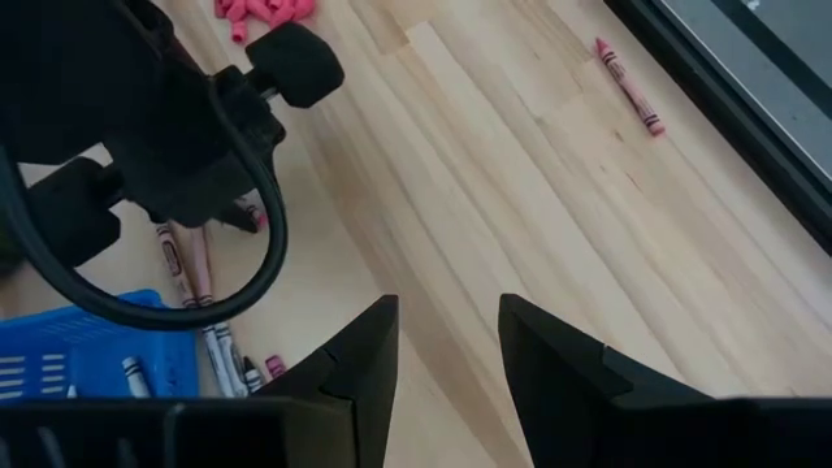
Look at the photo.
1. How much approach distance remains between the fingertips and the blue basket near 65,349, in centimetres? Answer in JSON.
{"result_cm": 14}
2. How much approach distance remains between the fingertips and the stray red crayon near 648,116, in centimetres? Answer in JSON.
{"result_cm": 23}
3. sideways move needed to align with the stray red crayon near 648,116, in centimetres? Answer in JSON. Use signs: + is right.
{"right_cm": 17}
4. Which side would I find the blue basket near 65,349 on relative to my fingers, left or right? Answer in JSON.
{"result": "left"}
